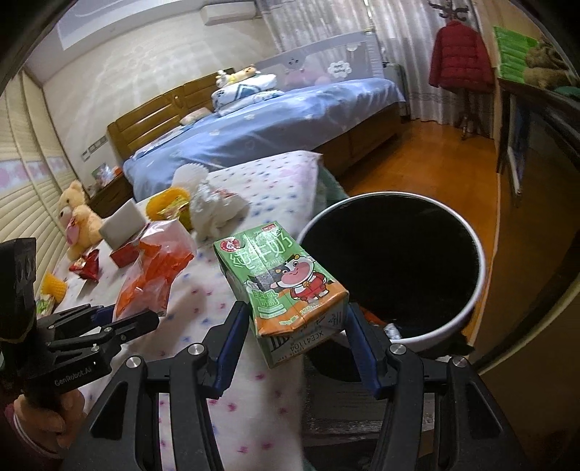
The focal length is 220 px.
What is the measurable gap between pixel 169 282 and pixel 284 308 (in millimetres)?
104

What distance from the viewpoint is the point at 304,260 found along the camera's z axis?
0.115 m

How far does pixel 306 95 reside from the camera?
87.2 cm

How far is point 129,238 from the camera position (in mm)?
291

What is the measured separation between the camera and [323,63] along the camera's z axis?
150.1 centimetres

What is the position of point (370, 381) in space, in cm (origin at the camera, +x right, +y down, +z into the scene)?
(2.7, 4.7, 6.7)

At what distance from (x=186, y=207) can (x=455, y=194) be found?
1.186 metres

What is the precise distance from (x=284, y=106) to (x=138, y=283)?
90.5 cm

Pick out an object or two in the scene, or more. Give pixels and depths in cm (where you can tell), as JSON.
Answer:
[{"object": "white trash bin", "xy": [471, 304], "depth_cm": 13.4}, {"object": "teddy bear", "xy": [78, 217]}, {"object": "green milk carton", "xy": [283, 279], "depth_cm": 10.7}]

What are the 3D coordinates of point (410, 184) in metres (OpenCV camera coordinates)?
(0.627, -0.345, 1.052)

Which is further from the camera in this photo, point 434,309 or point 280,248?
point 434,309

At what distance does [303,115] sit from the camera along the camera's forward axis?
2.646 ft

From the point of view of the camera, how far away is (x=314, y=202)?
0.324 m

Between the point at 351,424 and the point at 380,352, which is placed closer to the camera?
the point at 380,352

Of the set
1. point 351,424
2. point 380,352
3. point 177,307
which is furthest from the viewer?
point 351,424

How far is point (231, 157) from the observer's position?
669mm

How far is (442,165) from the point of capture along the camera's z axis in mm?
1121

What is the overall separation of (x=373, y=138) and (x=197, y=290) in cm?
142.0
